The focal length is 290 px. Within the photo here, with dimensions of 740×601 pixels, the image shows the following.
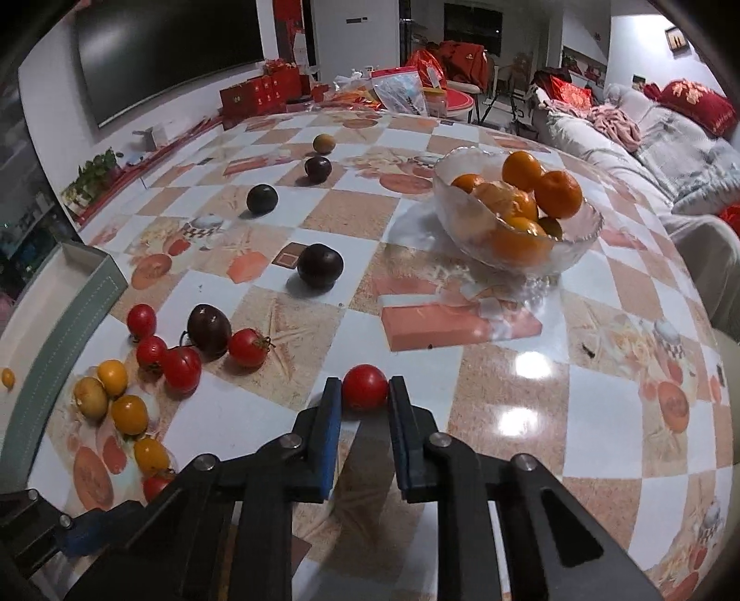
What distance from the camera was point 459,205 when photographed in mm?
142

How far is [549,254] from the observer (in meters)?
0.131

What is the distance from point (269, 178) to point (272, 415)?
0.246 meters

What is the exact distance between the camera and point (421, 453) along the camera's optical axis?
0.074m

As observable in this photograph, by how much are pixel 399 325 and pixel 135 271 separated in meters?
0.231

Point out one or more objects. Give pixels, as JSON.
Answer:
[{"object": "glass bowl", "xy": [578, 241]}, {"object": "sofa", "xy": [671, 153]}]

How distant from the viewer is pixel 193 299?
166 mm

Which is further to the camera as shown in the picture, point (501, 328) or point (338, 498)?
point (501, 328)

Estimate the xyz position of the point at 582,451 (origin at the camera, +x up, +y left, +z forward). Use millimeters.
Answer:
(-67, -109, 98)

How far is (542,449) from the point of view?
10.3cm

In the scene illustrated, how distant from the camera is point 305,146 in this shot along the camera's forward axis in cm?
31.5

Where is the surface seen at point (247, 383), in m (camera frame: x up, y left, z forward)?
(-0.034, 0.058, 0.131)

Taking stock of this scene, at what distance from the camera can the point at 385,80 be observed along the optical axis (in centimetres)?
56.0

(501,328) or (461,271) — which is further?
(461,271)

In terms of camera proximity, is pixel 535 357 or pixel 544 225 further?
pixel 544 225

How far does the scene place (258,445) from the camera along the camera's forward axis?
113 mm

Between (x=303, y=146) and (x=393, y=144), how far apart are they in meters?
0.116

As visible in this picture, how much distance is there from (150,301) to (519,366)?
0.804 feet
